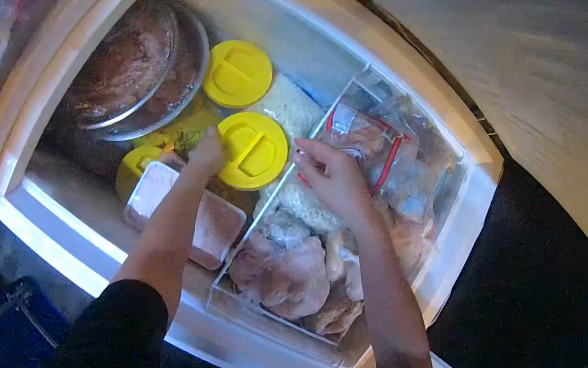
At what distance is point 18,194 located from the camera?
0.292m

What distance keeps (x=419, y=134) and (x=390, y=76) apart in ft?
0.386

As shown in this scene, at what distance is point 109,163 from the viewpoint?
582mm

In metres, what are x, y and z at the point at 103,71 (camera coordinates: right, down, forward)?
(-0.388, -0.254, 0.463)

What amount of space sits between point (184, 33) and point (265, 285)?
0.574 meters

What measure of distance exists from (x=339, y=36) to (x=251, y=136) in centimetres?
27.3

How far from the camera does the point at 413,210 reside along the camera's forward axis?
0.489 meters

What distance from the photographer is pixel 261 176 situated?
0.568 m

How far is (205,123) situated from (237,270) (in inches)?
15.80

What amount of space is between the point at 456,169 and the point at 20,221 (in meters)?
0.830

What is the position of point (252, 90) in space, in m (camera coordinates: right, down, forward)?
(-0.091, -0.221, 0.636)

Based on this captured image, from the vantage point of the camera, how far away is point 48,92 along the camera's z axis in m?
0.289

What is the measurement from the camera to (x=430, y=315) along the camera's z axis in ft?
1.555

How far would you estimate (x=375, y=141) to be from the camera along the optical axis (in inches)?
18.60

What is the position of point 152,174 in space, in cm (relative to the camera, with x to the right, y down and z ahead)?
(-27.5, -2.2, 50.3)

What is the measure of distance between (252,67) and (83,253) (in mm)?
522

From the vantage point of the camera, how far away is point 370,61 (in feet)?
1.545

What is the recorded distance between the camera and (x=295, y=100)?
0.643 m
